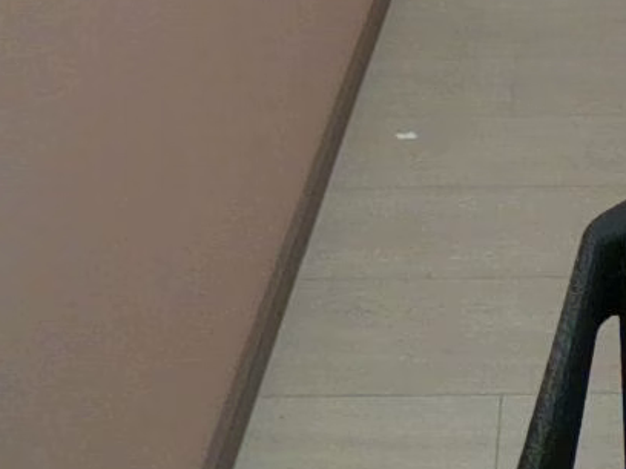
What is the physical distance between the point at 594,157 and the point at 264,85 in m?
0.465

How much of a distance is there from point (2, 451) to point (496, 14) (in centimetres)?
117.8

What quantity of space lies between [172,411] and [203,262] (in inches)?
5.71

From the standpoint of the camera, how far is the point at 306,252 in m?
1.282

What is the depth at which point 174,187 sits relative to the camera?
90.9 centimetres

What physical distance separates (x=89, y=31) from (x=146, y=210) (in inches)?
6.00

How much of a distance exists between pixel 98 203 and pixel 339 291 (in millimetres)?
481

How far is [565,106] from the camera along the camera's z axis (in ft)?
4.618

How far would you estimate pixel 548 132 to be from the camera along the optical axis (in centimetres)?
136.7

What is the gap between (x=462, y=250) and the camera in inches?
48.39

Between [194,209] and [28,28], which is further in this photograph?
[194,209]

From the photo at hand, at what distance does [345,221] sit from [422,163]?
0.474 feet

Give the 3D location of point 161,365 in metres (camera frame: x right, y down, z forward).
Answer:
(-0.119, 0.110, 0.885)

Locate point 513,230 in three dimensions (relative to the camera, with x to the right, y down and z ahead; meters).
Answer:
(0.251, -0.005, 1.239)

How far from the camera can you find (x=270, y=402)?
43.59 inches

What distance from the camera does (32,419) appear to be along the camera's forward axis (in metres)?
0.694

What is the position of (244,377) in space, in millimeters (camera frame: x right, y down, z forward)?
(-65, 148, 1072)

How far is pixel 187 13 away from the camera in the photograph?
3.088 ft

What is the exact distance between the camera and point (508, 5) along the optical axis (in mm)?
1631
